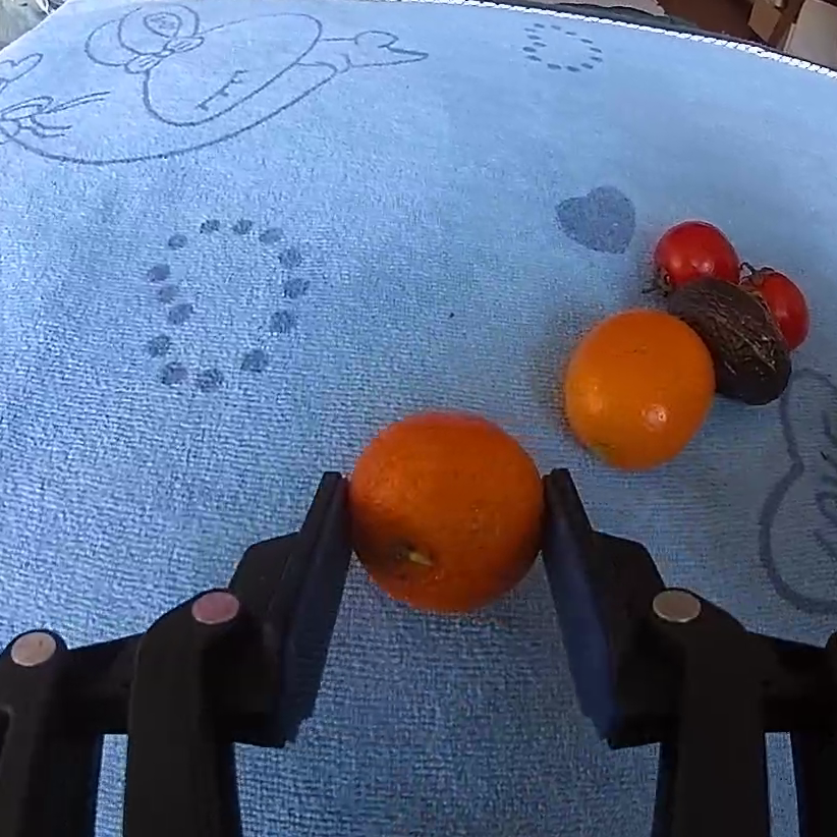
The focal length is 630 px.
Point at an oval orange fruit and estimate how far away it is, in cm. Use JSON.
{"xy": [443, 490], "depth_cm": 10.5}
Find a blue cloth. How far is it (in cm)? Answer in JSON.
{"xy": [183, 246], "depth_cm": 18.6}
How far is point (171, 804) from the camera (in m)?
0.043
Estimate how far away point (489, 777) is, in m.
0.101
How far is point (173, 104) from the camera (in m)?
0.238
